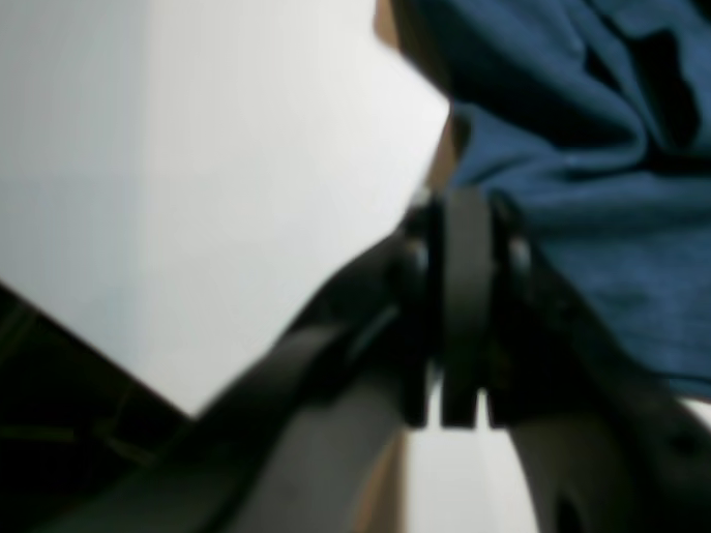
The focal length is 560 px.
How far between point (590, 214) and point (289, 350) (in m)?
0.102

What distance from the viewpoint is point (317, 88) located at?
0.522 ft

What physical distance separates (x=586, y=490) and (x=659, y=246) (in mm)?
107

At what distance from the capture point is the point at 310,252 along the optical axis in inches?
6.05

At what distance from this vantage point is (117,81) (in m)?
0.162

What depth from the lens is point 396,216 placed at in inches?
6.06

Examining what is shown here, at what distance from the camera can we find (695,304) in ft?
0.476

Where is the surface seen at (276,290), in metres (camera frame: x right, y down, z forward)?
(-0.020, 0.006, 0.153)

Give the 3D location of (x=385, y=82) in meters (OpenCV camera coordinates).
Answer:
(0.009, -0.052, 0.158)

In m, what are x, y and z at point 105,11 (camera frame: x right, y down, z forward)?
(-0.067, -0.069, 0.164)

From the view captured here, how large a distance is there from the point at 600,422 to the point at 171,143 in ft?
0.438

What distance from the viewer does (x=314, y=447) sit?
0.228ft

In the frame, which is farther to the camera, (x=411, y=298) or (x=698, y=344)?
(x=698, y=344)

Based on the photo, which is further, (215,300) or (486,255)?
(215,300)

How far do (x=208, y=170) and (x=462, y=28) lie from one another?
7.9 centimetres

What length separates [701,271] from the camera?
0.148 meters

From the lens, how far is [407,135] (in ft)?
0.513

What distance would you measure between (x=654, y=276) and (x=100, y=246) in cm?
14.9

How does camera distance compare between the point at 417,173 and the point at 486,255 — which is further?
the point at 417,173

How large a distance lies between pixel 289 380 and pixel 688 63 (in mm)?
148

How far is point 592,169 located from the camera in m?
0.149
